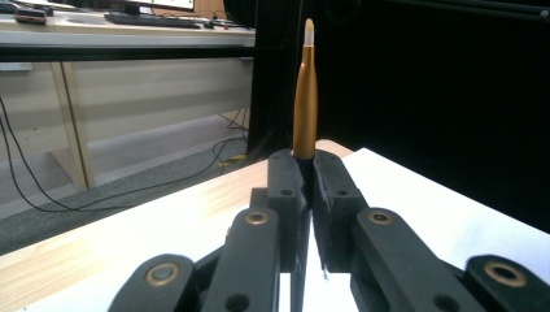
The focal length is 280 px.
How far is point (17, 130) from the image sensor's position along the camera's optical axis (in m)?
1.063

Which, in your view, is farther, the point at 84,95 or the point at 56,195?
the point at 56,195

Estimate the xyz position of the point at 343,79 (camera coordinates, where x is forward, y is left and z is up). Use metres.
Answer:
(1.371, -0.330, 0.371)

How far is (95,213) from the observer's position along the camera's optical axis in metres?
1.255

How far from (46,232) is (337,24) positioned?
155.0cm

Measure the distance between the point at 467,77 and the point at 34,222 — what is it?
1771mm

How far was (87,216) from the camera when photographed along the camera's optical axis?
1233 mm

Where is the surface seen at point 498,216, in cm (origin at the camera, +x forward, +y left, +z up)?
(47.6, -38.1, -10.3)

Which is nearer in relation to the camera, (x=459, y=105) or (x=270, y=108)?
(x=459, y=105)

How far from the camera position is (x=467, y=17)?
3.105 ft

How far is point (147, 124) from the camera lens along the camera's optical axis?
149.2 centimetres

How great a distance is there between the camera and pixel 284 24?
1326 mm

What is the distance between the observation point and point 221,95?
1778 millimetres

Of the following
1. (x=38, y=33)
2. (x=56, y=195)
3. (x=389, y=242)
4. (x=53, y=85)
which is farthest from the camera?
(x=56, y=195)

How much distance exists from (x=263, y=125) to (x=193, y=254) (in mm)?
1274

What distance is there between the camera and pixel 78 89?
1.178 metres

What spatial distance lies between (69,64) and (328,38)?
113.8cm

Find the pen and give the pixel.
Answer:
(305, 98)
